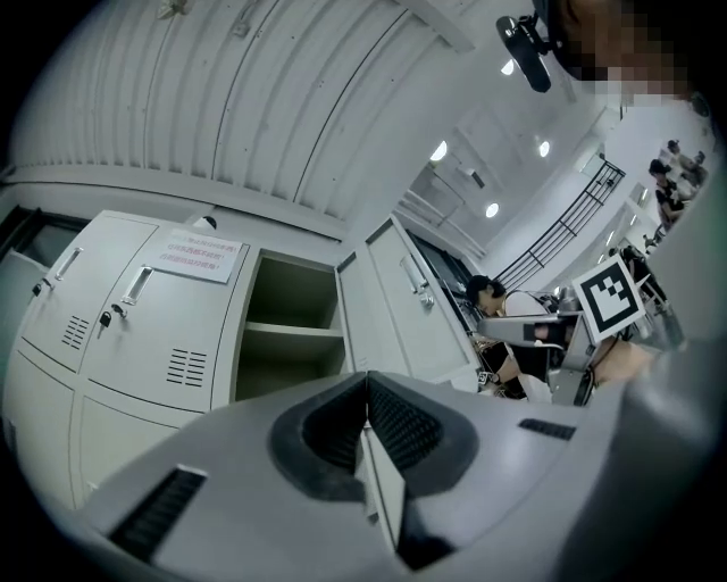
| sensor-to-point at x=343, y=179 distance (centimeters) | 129.2 |
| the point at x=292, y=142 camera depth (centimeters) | 97.5 |
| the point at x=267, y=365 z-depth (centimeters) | 53.3 |
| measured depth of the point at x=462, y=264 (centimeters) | 542.4 |
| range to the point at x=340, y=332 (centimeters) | 48.5 |
